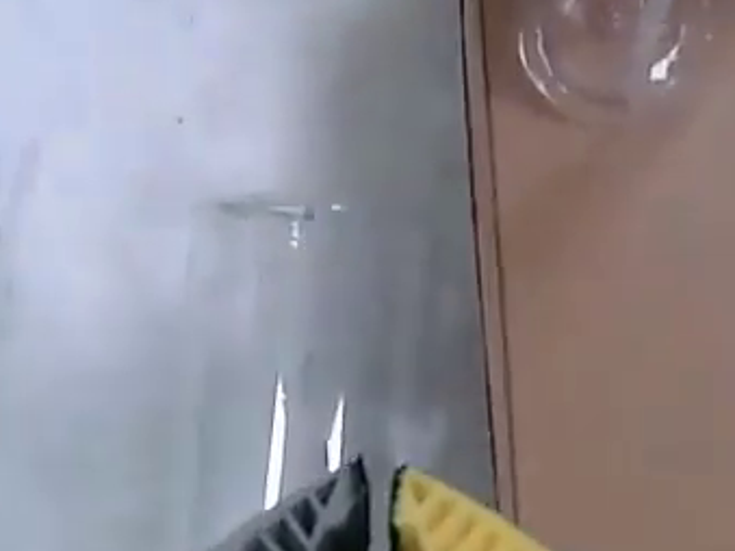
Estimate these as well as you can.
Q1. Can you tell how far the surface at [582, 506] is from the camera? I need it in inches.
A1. 7.1 in

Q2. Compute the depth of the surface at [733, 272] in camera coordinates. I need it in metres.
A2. 0.184 m

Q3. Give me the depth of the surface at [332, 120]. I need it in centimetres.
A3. 19.7 cm

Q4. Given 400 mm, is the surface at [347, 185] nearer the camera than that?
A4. yes

